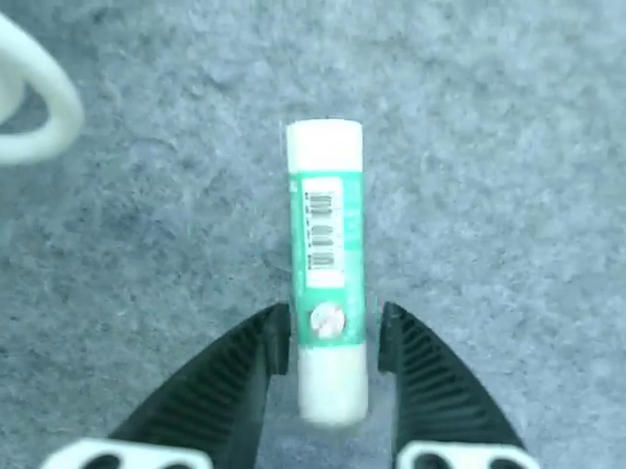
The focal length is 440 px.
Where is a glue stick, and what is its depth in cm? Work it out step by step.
Location: (325, 147)
Endpoints: (324, 119), (330, 426)
Size in the image = √((330 − 324)² + (426 − 119)²) = 307 px
Actual size ≈ 8.1 cm
Depth = focal length × actual size / size in the image = 440 × 8.1 / 307 = 11.6 cm
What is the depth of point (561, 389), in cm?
16.4
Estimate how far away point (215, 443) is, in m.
0.080
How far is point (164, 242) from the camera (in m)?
0.155
